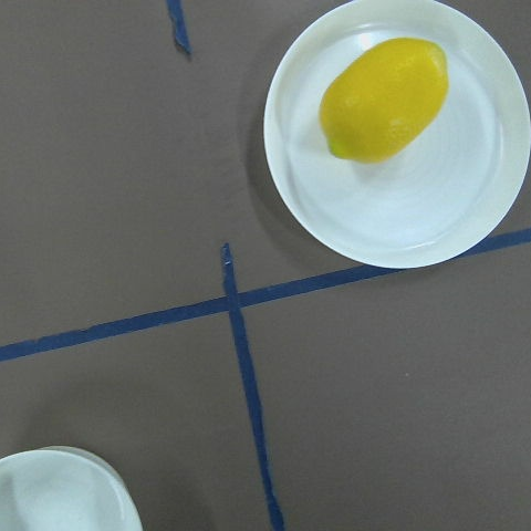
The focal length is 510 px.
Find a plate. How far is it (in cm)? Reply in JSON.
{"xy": [414, 209], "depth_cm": 37.5}
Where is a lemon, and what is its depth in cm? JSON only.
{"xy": [386, 96], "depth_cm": 33.9}
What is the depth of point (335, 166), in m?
0.37
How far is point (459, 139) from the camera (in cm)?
38.1
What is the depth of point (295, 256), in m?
0.38
